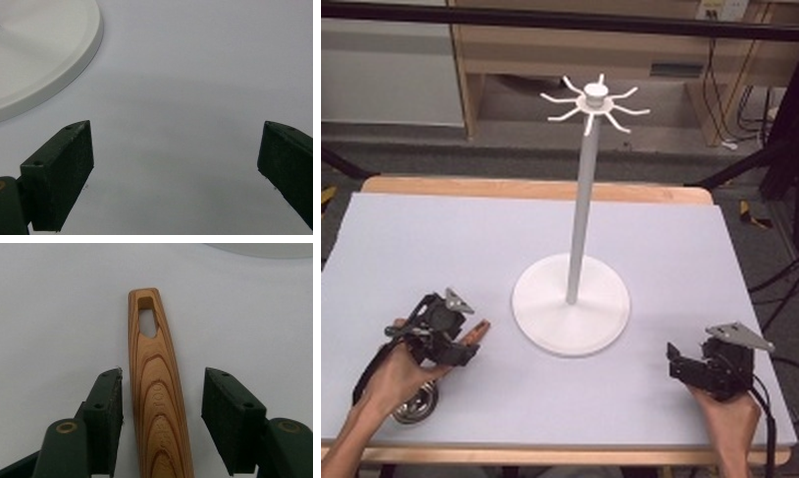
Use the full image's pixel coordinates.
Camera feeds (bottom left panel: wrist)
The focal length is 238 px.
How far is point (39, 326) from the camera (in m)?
0.128
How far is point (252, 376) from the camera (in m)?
0.121
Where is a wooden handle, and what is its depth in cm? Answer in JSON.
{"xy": [159, 407], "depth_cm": 9.8}
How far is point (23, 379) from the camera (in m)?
0.123
